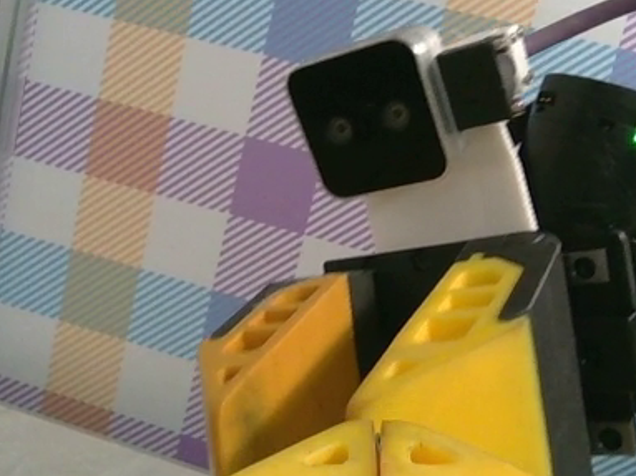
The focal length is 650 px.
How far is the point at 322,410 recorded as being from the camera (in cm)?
14.9

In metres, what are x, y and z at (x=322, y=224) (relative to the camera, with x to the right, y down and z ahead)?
(0.007, -0.015, 0.708)

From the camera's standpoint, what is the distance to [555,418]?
122mm

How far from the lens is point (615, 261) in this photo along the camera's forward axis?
6.62 inches

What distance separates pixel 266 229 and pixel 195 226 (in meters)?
0.08

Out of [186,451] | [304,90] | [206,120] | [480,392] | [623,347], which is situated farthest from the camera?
[186,451]

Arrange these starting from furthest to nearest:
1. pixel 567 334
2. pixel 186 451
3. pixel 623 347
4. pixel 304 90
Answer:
1. pixel 186 451
2. pixel 304 90
3. pixel 623 347
4. pixel 567 334

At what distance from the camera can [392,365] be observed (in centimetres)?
11.5

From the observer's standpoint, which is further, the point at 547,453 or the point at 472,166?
the point at 472,166

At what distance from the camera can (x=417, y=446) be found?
0.08m

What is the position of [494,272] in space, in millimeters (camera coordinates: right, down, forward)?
(40, 8, 144)

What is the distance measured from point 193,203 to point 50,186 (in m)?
0.17

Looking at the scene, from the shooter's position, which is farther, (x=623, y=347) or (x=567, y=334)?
(x=623, y=347)

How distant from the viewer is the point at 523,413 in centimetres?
11.4

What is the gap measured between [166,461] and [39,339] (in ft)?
0.77

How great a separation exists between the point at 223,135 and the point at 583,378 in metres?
0.59

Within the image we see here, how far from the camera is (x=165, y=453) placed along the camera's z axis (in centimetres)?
78.4

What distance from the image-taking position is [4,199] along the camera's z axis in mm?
788

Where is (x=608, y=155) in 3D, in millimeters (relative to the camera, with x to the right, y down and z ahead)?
(104, -30, 225)

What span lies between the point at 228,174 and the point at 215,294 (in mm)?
136

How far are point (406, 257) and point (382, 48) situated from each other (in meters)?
0.06

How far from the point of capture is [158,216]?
29.52 inches

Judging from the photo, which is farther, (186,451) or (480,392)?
(186,451)
